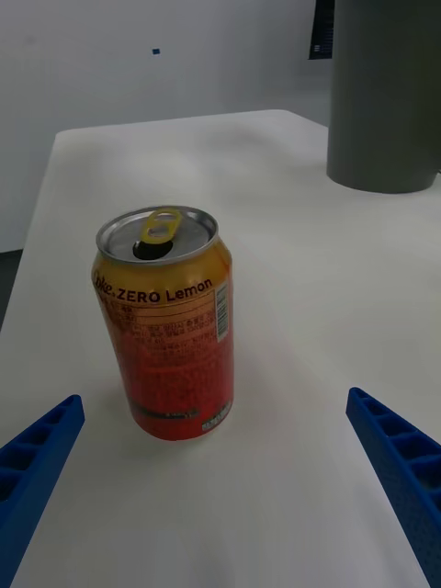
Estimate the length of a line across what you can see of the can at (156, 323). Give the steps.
Real span ≈ 6.1 cm
Opposite edges: (106, 324), (231, 322)
Span in the image = √((231 - 106)² + (324 - 322)²) = 125 px
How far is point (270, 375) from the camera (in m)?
0.253
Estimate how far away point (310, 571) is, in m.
0.160
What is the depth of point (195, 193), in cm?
52.9
